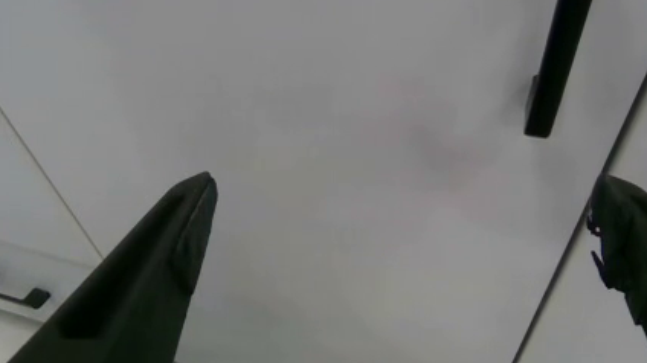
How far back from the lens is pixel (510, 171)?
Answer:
25.2 centimeters.
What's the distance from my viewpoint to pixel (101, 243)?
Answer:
47.3 centimeters.
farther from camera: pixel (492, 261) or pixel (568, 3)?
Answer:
Pixel (492, 261).
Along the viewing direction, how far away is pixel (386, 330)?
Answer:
40.0 centimeters.
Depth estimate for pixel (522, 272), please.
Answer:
29.9 centimeters.
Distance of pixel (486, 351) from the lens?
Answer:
37.1 centimeters.
